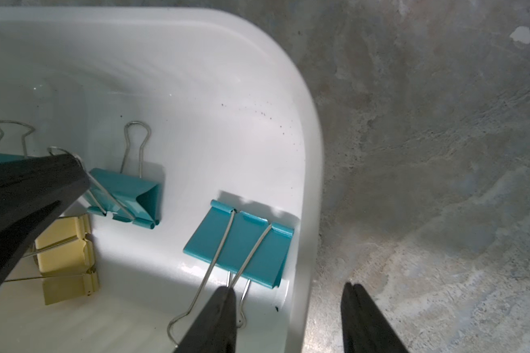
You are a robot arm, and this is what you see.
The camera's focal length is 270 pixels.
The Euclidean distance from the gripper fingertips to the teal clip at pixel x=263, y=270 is 0.06 meters.
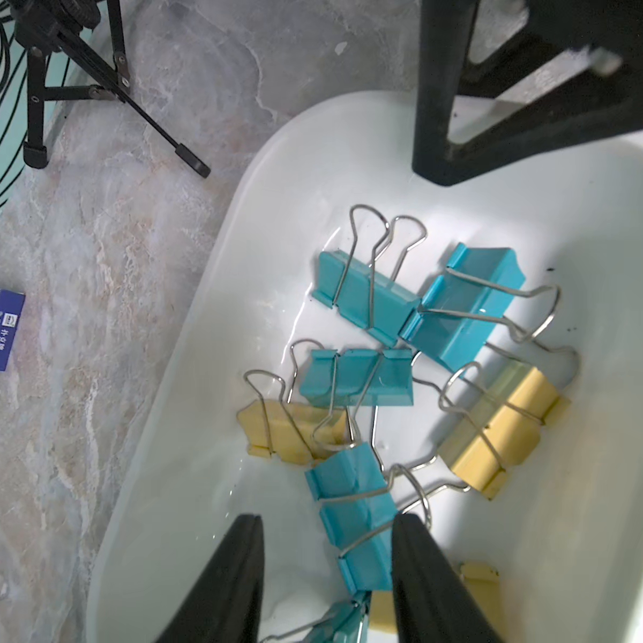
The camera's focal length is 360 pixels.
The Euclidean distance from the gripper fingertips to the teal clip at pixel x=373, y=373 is 0.08 meters.
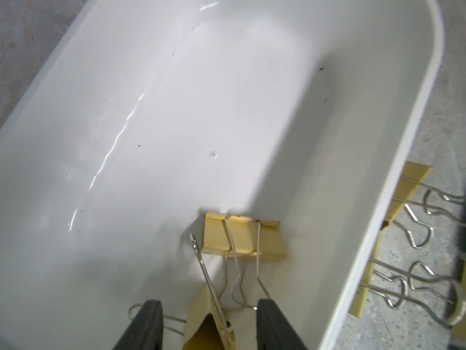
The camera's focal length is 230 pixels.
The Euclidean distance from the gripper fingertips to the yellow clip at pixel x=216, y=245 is 0.05 meters.
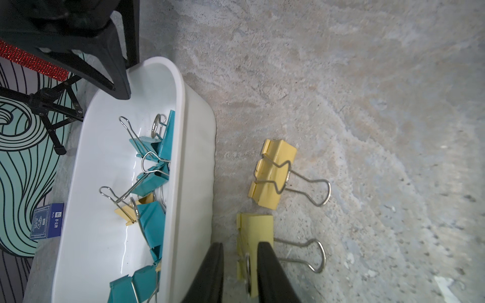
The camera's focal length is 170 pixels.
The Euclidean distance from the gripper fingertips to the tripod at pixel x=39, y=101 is 0.41 meters.
